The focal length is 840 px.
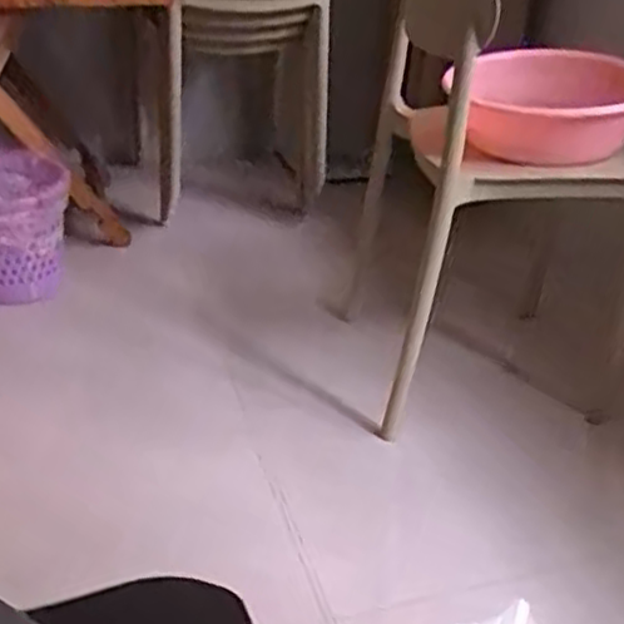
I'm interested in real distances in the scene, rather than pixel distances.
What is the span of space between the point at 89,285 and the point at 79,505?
43.2cm

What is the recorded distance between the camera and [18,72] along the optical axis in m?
1.89

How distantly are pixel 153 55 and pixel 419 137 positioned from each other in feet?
2.52

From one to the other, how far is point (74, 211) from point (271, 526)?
820mm

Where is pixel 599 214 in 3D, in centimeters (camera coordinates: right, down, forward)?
(41.6, -14.0, 122.4)

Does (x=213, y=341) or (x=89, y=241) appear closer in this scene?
(x=213, y=341)

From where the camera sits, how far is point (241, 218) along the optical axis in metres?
1.93

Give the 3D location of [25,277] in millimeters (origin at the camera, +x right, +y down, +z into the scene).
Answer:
(-504, -59, 1504)

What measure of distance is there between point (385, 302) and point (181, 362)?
1.442 feet

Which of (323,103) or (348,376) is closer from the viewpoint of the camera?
(348,376)

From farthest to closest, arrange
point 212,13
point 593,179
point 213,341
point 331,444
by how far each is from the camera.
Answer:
point 212,13, point 213,341, point 331,444, point 593,179

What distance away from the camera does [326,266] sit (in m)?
1.76

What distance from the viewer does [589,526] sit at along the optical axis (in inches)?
49.28

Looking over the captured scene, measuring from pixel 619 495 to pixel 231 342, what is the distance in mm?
693

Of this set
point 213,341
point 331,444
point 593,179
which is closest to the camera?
point 593,179

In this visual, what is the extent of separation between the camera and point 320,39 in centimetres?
165.2

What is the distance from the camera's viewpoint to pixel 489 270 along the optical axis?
1442mm

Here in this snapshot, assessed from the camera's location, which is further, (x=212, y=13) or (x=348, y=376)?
(x=212, y=13)

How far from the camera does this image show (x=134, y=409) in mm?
1466

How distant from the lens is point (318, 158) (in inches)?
70.95

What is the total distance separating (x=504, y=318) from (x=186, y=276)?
1.982 feet

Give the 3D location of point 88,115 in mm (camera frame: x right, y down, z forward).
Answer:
(-494, -431, 1909)

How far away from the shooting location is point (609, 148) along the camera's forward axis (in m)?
1.14
